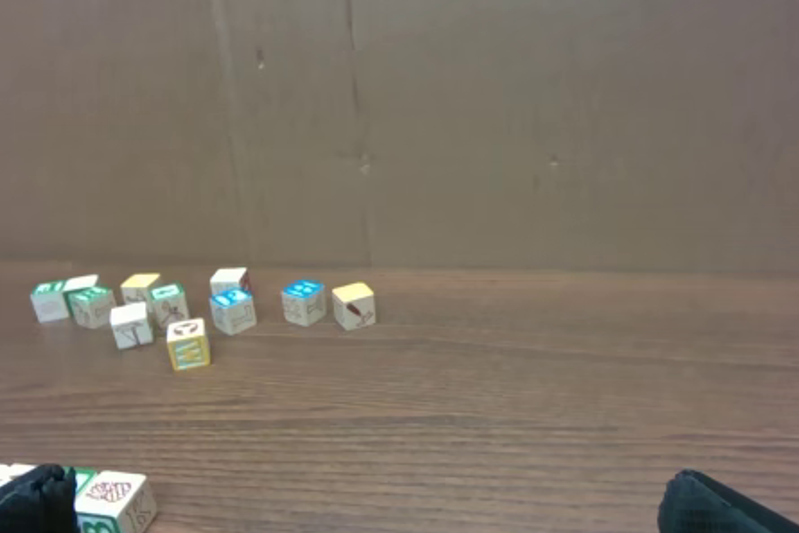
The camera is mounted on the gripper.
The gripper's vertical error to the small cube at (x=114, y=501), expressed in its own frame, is 16.7 cm down.
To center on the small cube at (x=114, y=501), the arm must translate left.
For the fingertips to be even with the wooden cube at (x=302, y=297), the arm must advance 40.6 cm.
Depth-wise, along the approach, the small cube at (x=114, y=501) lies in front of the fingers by 16.5 cm.
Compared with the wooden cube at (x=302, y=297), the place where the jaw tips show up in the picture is lower.
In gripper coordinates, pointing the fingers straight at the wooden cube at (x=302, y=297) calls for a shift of 7.6 cm to the left and 15.9 cm down.
